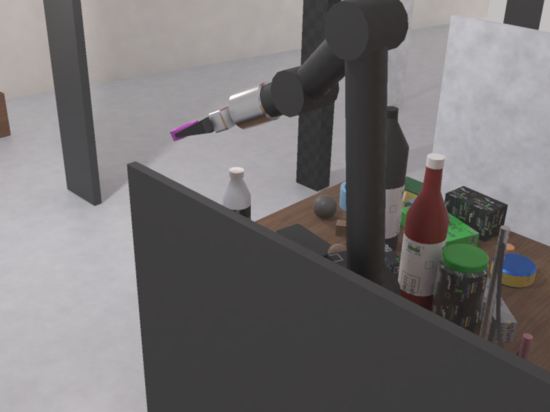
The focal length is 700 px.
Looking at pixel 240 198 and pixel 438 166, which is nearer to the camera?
pixel 438 166

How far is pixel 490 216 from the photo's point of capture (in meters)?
1.504

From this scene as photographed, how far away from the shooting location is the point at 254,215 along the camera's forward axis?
2.946m

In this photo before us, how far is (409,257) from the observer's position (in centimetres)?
124.9

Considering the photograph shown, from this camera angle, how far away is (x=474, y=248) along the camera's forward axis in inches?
47.83

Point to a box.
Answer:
(476, 211)

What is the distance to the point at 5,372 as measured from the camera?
2.043 meters

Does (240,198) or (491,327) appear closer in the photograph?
(491,327)

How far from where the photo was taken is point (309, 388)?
110.5cm

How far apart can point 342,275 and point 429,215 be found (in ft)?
0.984

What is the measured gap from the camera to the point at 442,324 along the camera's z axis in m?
0.875

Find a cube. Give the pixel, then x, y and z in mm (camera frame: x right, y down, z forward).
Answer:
(341,228), at (146, 49, 1532)

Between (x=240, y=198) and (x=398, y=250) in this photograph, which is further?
(x=398, y=250)

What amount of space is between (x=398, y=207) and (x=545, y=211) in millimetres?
670

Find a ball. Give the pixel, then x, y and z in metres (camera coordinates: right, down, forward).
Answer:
[324, 207], at (0.113, 0.002, 1.578)

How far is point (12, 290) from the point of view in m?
2.417

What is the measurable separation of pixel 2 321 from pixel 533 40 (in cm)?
180.5

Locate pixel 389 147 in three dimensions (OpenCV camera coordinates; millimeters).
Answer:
(225, -115, 1366)

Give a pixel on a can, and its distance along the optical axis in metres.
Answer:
(517,270), 1.364 metres

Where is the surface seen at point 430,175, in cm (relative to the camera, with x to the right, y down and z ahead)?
(26.6, -5.2, 118.7)

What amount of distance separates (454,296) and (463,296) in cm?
1.5
